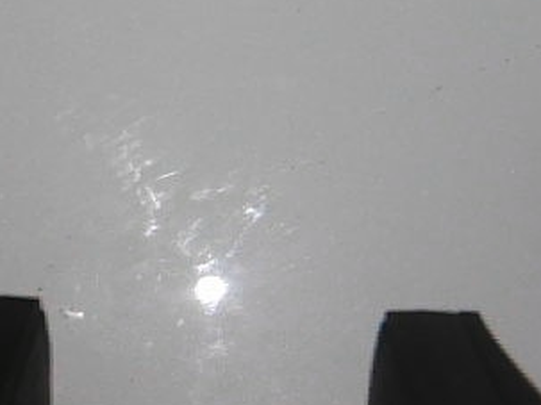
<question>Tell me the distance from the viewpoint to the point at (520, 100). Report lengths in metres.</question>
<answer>0.440 m.</answer>
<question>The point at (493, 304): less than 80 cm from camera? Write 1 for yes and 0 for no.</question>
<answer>1</answer>
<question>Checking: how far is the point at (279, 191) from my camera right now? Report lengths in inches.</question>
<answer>16.5 in.</answer>
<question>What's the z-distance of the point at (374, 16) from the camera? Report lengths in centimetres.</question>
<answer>48.2 cm.</answer>
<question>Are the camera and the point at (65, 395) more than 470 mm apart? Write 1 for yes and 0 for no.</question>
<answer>0</answer>
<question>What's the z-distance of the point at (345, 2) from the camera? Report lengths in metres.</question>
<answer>0.490 m.</answer>
